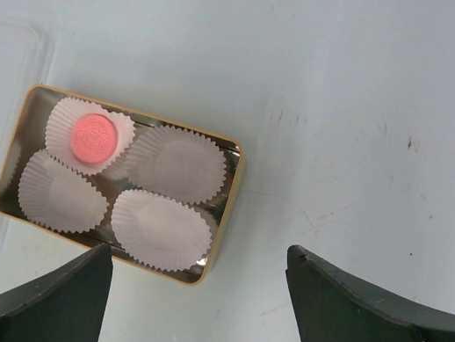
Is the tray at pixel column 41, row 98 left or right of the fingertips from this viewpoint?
left
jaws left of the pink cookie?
no
